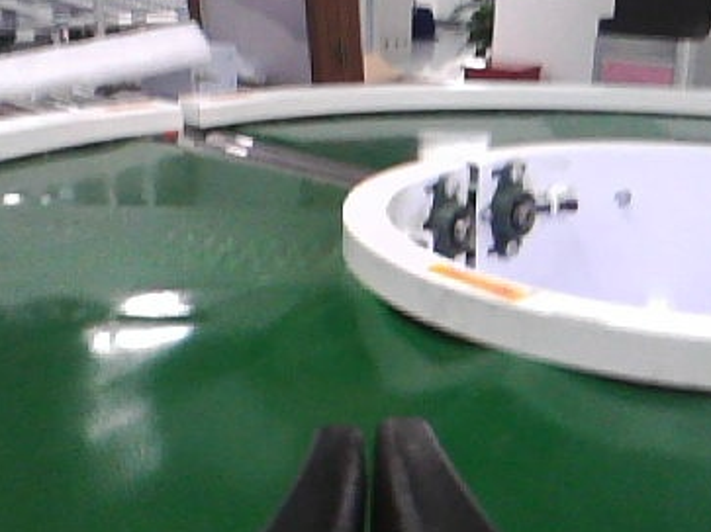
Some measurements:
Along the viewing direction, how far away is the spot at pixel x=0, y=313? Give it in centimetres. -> about 70.2 cm
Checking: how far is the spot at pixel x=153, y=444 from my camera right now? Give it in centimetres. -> about 52.5 cm
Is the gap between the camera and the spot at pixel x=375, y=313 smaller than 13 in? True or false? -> false
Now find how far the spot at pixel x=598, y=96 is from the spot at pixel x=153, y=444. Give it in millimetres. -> about 1311 mm
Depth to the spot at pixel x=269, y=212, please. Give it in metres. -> about 0.975 m
